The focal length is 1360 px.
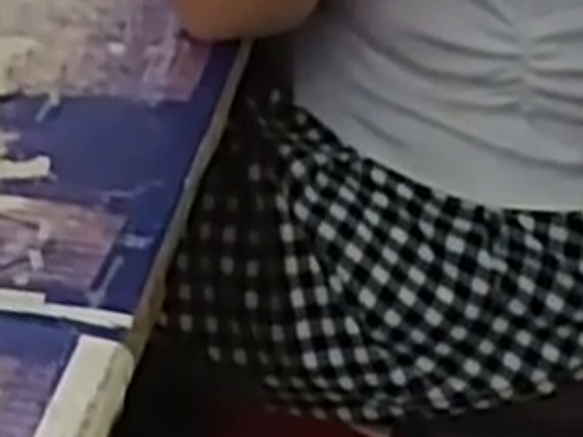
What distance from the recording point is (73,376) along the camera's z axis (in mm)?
485

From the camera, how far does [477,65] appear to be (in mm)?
748

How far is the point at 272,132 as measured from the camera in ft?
2.686

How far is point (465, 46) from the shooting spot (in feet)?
2.430

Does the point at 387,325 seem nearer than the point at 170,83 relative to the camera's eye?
No

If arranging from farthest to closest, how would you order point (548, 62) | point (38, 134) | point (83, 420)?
point (548, 62) → point (38, 134) → point (83, 420)

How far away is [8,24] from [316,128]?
0.659 ft

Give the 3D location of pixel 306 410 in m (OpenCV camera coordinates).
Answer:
(0.009, 0.118, 0.839)

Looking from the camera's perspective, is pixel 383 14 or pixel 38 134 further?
pixel 383 14

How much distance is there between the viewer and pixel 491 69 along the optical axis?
745 mm

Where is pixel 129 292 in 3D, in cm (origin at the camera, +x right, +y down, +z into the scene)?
(-6.4, 2.9, 53.1)

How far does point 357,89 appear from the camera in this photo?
0.803m

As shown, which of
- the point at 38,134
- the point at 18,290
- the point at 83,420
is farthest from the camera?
the point at 38,134

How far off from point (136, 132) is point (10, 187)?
0.079m

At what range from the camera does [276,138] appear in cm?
81.6

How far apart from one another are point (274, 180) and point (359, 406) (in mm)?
148

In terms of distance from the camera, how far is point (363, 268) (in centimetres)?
77.2

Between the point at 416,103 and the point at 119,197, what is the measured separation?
24.2cm

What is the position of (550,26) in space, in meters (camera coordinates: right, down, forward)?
(0.134, -0.100, 0.720)

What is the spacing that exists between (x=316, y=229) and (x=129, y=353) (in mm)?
283

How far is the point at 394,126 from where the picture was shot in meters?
0.792

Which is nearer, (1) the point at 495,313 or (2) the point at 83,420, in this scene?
(2) the point at 83,420

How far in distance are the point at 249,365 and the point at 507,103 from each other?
20.9 centimetres
